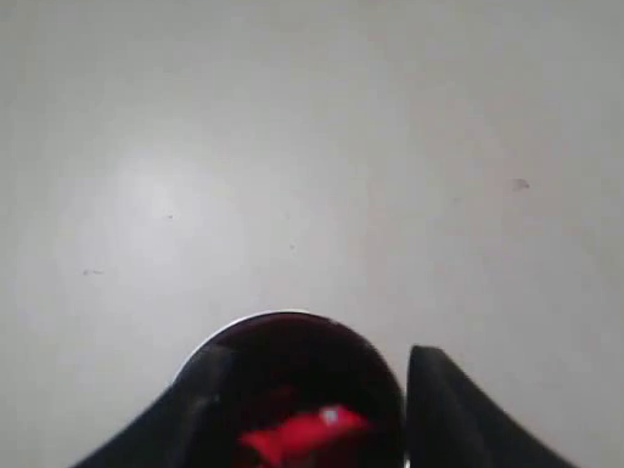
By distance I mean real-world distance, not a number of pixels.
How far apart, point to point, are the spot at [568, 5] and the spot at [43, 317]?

339 millimetres

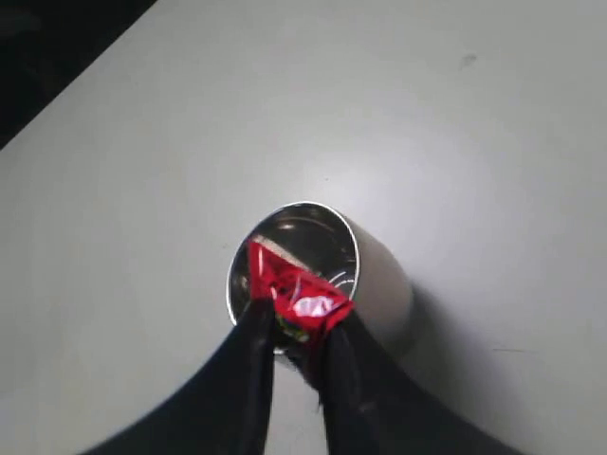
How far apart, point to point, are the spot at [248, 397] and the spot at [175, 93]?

428 millimetres

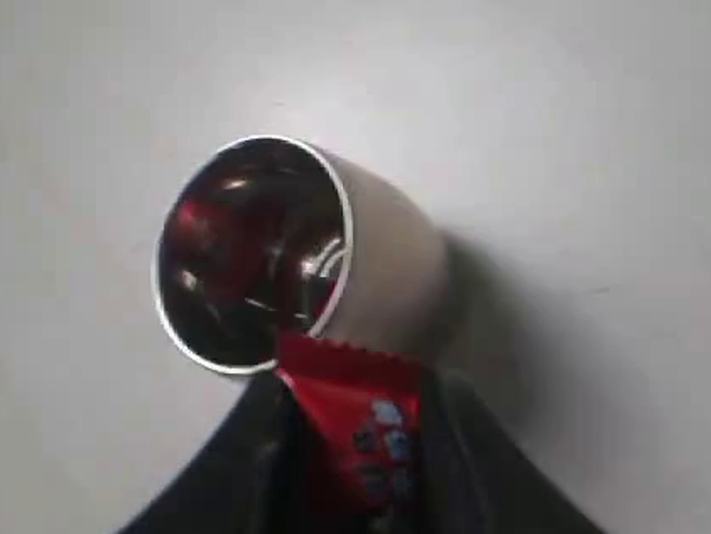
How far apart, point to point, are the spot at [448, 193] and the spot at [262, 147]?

81 millimetres

